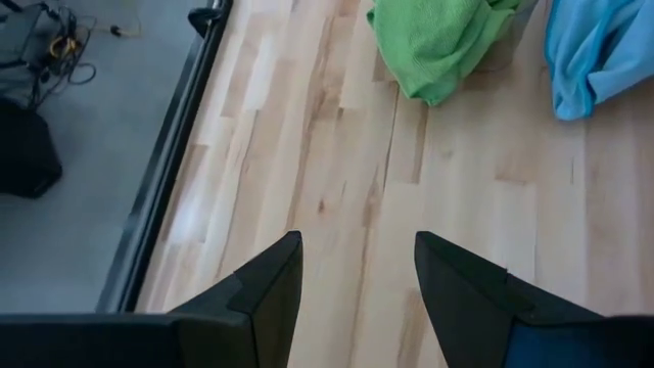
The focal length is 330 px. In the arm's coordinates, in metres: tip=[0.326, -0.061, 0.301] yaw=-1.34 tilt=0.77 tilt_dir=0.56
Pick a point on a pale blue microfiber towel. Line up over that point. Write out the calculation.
Pale blue microfiber towel: pixel (600, 30)
Where the gripper would land: (418, 296)
Offset right in the picture ≈ 0.197 m
Offset up in the picture ≈ 0.231 m
Picture right, in the arm's axes = (cos(yaw), sin(yaw)) = (cos(-1.34), sin(-1.34)) = (0.229, -0.973)
Picture up, in the arm's axes = (-sin(yaw), cos(yaw)) = (0.973, 0.229)
Move = offset right * picture right + offset up * picture up = 0.197 * (0.229, -0.973) + 0.231 * (0.973, 0.229) = (0.270, -0.139) m
New position = tip + move = (0.326, -0.061) + (0.270, -0.139) = (0.596, -0.200) m
Distance to move = sqrt(0.270^2 + (-0.139)^2) = 0.304 m
Lined up before the move (within 0.02 m)? 0.304 >= 0.02, so no
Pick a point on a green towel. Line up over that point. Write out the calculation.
Green towel: pixel (436, 35)
Where the gripper would land: (418, 296)
Offset right in the picture ≈ 0.050 m
Offset up in the picture ≈ 0.250 m
Picture right, in the arm's axes = (cos(yaw), sin(yaw)) = (cos(-1.34), sin(-1.34)) = (0.229, -0.973)
Picture up, in the arm's axes = (-sin(yaw), cos(yaw)) = (0.973, 0.229)
Move = offset right * picture right + offset up * picture up = 0.050 * (0.229, -0.973) + 0.250 * (0.973, 0.229) = (0.255, 0.009) m
New position = tip + move = (0.326, -0.061) + (0.255, 0.009) = (0.581, -0.052) m
Distance to move = sqrt(0.255^2 + 0.009^2) = 0.255 m
Lined up before the move (within 0.02 m)? 0.255 >= 0.02, so no
